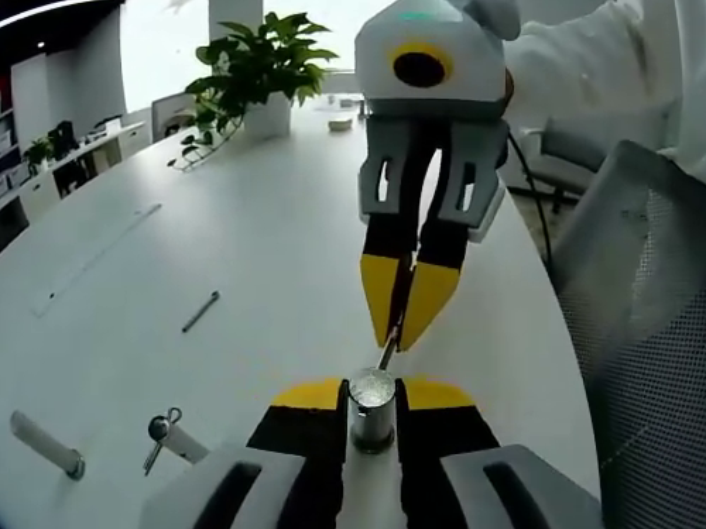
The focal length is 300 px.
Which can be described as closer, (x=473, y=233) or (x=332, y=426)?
(x=332, y=426)

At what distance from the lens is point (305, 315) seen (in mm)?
238

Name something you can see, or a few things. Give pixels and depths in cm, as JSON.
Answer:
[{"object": "plant", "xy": [256, 61], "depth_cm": 60.0}]

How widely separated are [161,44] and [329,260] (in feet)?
12.206

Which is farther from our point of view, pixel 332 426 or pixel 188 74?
pixel 188 74

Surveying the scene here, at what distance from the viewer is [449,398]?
0.088m

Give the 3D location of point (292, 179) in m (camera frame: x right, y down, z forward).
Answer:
(-0.100, -0.140, 0.476)

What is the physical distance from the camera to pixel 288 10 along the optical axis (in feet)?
5.831

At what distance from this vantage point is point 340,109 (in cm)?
110.1

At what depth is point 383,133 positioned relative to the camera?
15.7 cm

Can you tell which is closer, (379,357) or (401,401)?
(401,401)

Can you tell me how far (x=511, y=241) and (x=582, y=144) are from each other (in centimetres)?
190.5

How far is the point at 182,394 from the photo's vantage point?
17.5 cm

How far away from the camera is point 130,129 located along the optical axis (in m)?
2.133

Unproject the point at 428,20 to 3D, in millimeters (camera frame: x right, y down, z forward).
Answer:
(29, -98, 87)

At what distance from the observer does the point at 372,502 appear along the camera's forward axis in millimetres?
123

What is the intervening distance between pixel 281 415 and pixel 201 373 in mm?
148

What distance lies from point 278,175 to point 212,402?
409 millimetres
